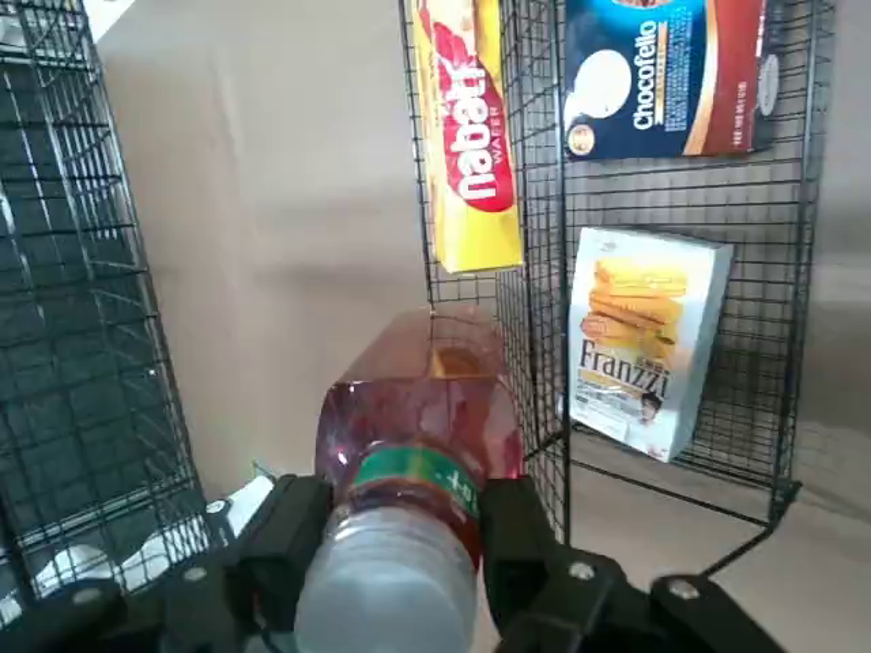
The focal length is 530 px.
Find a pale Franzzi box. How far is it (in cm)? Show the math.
Position in the image: (648, 291)
Edge pixels: (623, 442), (657, 234)
Size in the image = sqrt((657 - 623)^2 + (442 - 234)^2) = 211 px
Real size ≈ 15.7 cm
Distance = focal length * real size / size in the image = 530 * 15.7 / 211 = 39.4 cm
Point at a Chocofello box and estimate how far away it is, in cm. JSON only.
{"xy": [672, 78], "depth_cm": 31.0}
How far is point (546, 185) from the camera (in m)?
0.446
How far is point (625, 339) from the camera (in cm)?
38.1
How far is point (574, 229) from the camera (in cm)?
43.7
